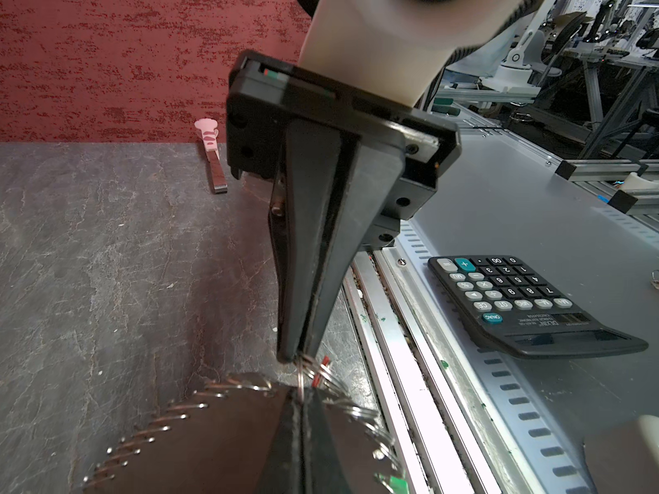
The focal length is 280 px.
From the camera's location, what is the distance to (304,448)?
2.71 inches

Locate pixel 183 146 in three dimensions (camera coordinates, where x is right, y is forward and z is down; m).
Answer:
(-0.299, 0.536, -0.191)

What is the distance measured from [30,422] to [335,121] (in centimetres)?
28.3

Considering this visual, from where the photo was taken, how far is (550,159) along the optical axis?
2.218 feet

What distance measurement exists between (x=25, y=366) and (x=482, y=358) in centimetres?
39.7

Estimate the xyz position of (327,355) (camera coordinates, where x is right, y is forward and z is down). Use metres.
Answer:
(-0.004, 0.255, 0.092)

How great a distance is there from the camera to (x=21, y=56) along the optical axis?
45.6 cm

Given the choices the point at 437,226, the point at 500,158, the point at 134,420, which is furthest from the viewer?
the point at 500,158

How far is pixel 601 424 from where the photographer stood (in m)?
0.245

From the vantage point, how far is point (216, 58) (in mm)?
533

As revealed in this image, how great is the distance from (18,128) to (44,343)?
1.939 ft

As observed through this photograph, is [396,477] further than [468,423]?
No

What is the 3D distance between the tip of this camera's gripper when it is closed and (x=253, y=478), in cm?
3.7

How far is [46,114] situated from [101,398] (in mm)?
636

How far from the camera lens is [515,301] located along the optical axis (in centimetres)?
29.3

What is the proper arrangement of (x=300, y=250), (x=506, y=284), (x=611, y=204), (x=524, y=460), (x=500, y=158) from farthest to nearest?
1. (x=500, y=158)
2. (x=611, y=204)
3. (x=506, y=284)
4. (x=524, y=460)
5. (x=300, y=250)

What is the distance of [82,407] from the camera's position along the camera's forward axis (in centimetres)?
19.2

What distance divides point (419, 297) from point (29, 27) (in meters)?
0.764

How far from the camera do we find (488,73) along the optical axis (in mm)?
1137

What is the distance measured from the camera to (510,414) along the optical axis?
0.784 feet

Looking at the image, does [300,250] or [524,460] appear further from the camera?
[524,460]

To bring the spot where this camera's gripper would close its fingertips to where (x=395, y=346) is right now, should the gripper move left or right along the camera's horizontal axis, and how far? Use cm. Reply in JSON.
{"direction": "right", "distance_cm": 7.1}

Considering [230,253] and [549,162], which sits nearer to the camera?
[230,253]

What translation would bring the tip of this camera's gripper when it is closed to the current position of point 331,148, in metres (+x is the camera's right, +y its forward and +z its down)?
(0.011, 0.010, -0.084)

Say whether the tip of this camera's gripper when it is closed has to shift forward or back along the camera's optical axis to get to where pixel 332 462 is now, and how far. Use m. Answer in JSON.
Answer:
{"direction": "back", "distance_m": 0.029}

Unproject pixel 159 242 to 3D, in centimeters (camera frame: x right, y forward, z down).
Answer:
(-21.4, 32.9, -0.5)

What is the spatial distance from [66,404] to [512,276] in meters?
0.431
